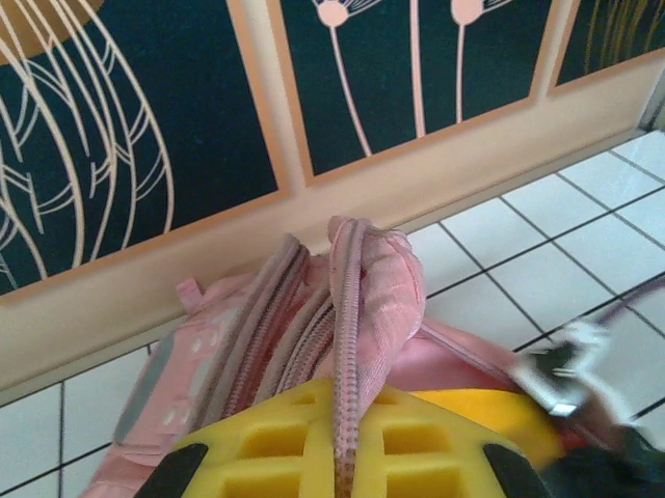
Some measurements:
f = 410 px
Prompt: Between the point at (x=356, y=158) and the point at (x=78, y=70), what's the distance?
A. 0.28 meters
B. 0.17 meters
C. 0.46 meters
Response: A

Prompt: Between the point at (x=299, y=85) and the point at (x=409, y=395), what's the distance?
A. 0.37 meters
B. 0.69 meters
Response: A

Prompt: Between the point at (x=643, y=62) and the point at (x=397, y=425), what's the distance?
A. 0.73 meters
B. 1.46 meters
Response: A

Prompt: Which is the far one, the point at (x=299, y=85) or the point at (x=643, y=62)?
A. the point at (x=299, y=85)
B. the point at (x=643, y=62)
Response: B

